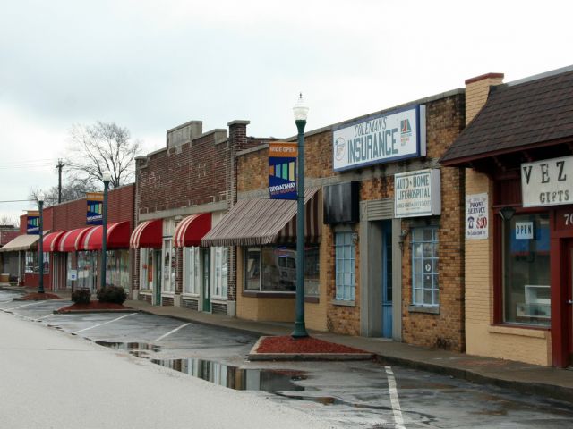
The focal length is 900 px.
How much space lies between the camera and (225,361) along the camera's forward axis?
656 inches

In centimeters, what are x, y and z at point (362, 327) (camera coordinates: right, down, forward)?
(175, 261, 2066)

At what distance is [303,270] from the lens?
18.7 m

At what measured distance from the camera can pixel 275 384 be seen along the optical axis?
44.2ft

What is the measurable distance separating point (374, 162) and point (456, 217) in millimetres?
3111

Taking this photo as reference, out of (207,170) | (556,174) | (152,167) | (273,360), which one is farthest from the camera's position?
(152,167)

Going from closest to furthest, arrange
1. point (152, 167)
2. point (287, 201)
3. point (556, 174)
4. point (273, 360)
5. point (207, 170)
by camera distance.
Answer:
point (556, 174) < point (273, 360) < point (287, 201) < point (207, 170) < point (152, 167)

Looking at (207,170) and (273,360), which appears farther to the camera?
(207,170)

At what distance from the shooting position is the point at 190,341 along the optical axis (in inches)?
811

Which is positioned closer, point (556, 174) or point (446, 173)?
point (556, 174)

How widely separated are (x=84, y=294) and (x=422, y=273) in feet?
52.7

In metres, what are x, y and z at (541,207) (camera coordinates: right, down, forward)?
(4.24, -0.11, 14.91)

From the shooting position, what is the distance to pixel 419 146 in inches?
720

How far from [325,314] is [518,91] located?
8662 mm

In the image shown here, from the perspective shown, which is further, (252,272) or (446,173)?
(252,272)

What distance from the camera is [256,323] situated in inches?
1004

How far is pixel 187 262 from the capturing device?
33.2 metres

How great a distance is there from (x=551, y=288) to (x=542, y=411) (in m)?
4.02

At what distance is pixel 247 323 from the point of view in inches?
1001

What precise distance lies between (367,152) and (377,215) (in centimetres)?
145

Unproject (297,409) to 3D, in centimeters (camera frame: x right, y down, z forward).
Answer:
(14, 238, 1088)

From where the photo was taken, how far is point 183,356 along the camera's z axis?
57.6ft

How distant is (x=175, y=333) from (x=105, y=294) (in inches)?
395
